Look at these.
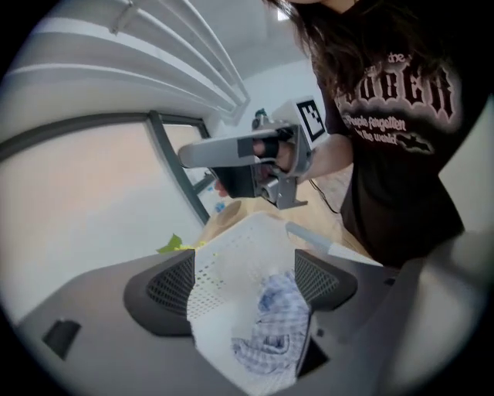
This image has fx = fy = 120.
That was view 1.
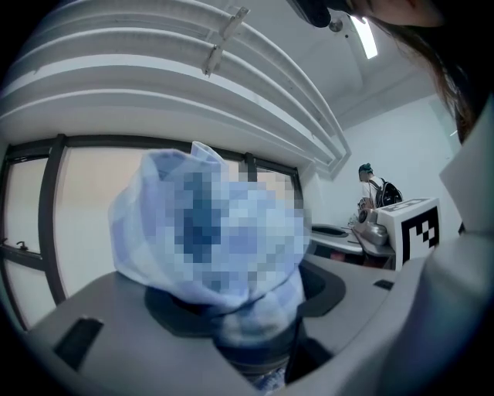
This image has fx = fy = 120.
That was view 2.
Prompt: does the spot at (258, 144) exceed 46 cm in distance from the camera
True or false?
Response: True.

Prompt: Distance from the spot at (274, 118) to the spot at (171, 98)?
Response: 86.9 cm.

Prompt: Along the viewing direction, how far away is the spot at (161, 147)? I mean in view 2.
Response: 69.8 cm.

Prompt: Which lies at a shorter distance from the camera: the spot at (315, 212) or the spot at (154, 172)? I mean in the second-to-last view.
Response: The spot at (315, 212).

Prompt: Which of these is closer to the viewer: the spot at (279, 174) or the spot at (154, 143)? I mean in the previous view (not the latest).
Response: The spot at (279, 174).

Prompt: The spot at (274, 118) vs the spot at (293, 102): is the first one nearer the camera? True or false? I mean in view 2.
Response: False.

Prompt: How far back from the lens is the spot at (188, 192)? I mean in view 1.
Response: 106.5 cm.

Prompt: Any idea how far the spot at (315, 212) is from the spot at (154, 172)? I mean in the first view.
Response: 114.5 cm.

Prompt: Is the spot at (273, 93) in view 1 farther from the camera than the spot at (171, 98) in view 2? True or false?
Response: True.

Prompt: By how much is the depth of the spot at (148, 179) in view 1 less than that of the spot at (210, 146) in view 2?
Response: 20.4 cm.

